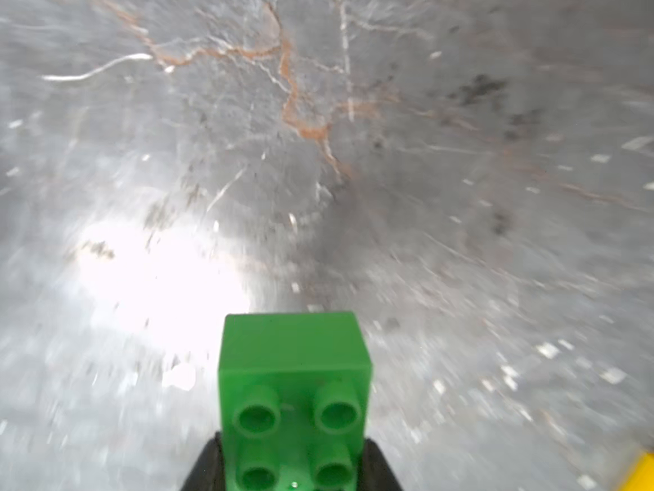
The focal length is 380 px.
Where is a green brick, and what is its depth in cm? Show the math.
Pixel: (294, 371)
Endpoints: (222, 445), (362, 445)
Span in the image = 362 − 222 = 140 px
True span ≈ 3.0 cm
Distance from the camera = focal length × true span / span in the image = 380 × 3.0 / 140 = 8.1 cm
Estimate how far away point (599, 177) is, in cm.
13.7
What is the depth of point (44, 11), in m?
0.108
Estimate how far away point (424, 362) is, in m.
0.159
